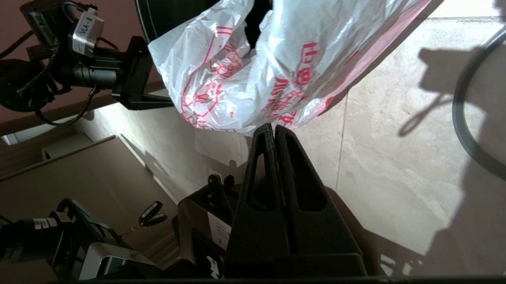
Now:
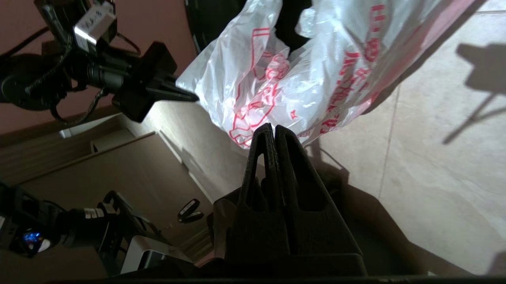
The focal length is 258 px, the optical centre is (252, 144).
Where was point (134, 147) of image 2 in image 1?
[92, 152]
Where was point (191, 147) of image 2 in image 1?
[155, 150]
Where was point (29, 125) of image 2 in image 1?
out of view
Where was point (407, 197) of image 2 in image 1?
[360, 187]
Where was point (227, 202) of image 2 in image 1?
[191, 202]
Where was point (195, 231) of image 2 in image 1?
[162, 236]
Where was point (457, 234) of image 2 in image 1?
[402, 218]
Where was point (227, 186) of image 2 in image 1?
[193, 187]
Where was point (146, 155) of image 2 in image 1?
[106, 160]
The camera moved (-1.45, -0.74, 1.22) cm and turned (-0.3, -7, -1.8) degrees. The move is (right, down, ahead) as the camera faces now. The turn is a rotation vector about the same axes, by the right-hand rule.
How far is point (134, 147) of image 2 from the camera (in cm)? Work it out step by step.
In image 1: (92, 152)
Lens distortion: small
With the camera's turn undone = (92, 152) rotated by (0.3, 7, 1.8) degrees = (133, 146)
Disparity in x = 133 - 134 = -1 px, too small to triangulate
Depth: about 148.0 cm
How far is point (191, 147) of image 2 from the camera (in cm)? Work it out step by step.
In image 1: (155, 150)
Lens distortion: small
With the camera's turn undone = (155, 150) rotated by (0.3, 7, 1.8) degrees = (189, 146)
Disparity in x = 189 - 191 = -2 px, too small to triangulate
Depth: about 130.4 cm
